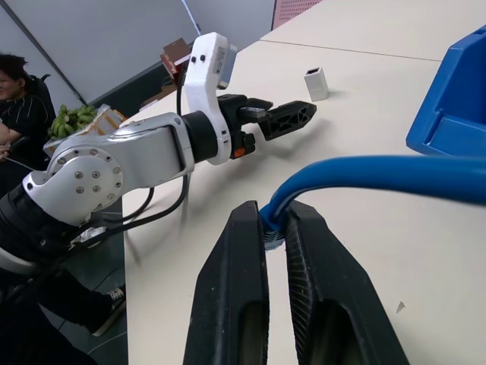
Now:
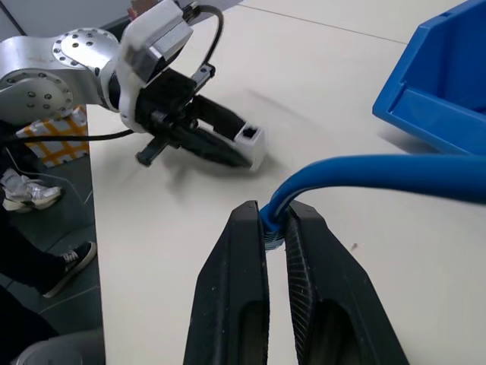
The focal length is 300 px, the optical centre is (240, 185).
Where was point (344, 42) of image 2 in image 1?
[369, 66]
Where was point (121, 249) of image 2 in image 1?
[152, 305]
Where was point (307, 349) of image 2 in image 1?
on the gripper
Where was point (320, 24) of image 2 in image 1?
[342, 51]
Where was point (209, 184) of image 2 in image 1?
hidden
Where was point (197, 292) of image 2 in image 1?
on the gripper
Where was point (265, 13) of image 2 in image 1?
[286, 45]
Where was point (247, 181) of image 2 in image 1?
hidden
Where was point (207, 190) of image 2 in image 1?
hidden
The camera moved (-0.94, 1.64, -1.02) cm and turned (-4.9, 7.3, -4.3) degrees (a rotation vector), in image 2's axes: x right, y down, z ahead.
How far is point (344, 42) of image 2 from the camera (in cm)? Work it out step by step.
Match in image 1: (369, 66)
Lens distortion: small
Corrected for the turn = (369, 66) rotated by (4.9, -7.3, 4.3) degrees = (339, 50)
Disparity in y = 50 - 42 = 8 px, too small to triangulate
Estimated depth ≈ 37.0 cm
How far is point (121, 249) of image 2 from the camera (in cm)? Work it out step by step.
Match in image 1: (152, 305)
Lens distortion: small
Corrected for the turn = (152, 305) rotated by (4.9, -7.3, 4.3) degrees = (104, 273)
Disparity in y = 273 - 249 = 24 px
Pixels from centre = 273 - 185 = 88 px
Depth = (focal length · move down - pixels from centre · move ahead) / disparity = (300 · 1.64 - 88 · (-1.02)) / 24 = (492 - (-89.76)) / 24 = 581.76 / 24 = 24.2 cm
